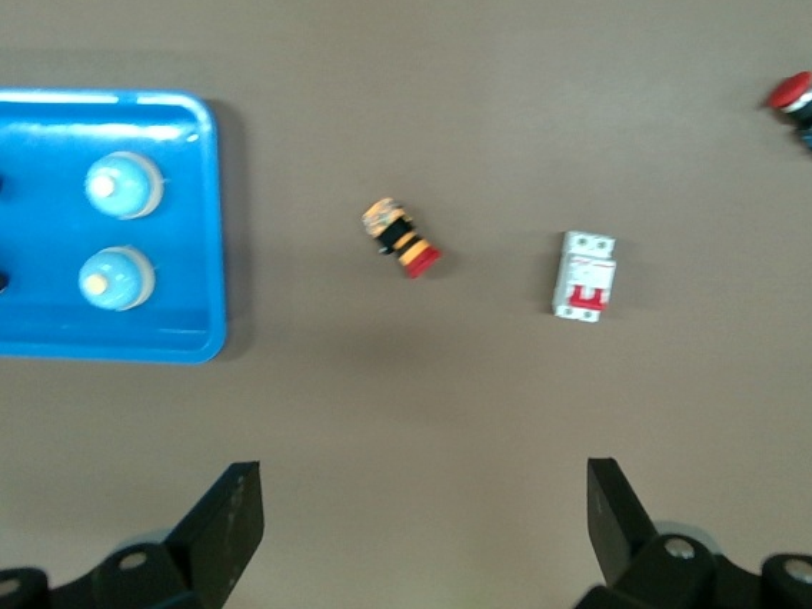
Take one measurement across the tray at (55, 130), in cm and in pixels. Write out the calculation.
Physical size ≈ 26.0 cm
Edge pixels: (112, 92), (112, 359)
Apparent size = 359 - 92 = 267 px
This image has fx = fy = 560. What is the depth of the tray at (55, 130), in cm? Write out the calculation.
Depth = focal length · physical size / apparent size = 560 · 26.0 / 267 = 54.5 cm
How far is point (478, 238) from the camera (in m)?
0.538
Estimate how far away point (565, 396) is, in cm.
56.0
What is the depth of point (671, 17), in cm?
49.2
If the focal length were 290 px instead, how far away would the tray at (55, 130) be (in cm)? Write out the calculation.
Depth = focal length · physical size / apparent size = 290 · 26.0 / 267 = 28.2 cm
